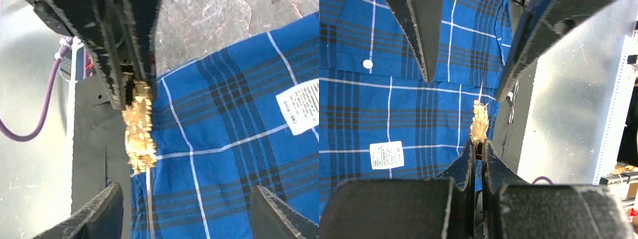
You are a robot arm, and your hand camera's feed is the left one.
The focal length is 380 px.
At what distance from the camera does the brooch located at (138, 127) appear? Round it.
The brooch located at (138, 127) sits about 14 cm away.
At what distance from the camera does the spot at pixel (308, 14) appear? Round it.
The spot at pixel (308, 14) sits about 39 cm away.
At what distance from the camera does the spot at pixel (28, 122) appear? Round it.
The spot at pixel (28, 122) sits about 57 cm away.
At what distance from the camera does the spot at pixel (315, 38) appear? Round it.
The spot at pixel (315, 38) sits about 34 cm away.
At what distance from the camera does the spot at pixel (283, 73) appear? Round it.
The spot at pixel (283, 73) sits about 36 cm away.
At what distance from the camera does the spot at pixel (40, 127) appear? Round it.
The spot at pixel (40, 127) sits about 51 cm away.
